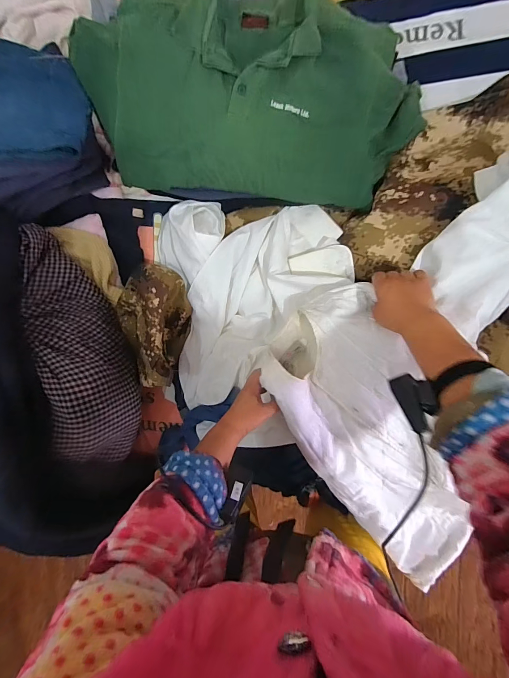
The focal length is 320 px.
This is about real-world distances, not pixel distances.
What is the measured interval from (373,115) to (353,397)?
523 millimetres

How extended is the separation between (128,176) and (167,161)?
9.7 cm

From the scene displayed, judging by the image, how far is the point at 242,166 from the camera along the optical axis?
606mm

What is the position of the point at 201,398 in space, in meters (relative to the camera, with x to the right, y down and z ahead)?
(-0.132, 0.142, 0.770)

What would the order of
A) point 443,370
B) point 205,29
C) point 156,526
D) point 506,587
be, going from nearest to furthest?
point 506,587, point 156,526, point 443,370, point 205,29

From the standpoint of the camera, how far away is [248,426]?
21.30 inches

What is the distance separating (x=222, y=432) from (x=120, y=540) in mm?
209

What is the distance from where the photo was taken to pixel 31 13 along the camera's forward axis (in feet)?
1.934

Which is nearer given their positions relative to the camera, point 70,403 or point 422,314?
point 422,314

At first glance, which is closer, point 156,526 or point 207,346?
point 156,526

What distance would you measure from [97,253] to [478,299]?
75.3 centimetres

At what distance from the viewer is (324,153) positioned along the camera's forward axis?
0.591 meters

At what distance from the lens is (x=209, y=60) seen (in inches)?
21.75

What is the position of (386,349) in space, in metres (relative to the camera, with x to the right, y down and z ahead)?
(0.218, 0.016, 0.552)

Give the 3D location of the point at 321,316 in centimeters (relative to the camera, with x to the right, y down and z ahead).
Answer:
(11.8, -4.1, 57.8)

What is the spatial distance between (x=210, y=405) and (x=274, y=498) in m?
0.844

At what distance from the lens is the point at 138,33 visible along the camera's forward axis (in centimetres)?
53.7

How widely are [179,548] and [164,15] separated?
0.845 meters

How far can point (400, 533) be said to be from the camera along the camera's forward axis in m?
0.679

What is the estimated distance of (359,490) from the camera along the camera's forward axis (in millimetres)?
620

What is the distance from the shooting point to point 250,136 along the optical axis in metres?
0.587

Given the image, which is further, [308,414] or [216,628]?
[308,414]

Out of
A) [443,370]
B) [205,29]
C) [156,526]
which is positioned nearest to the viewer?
[156,526]
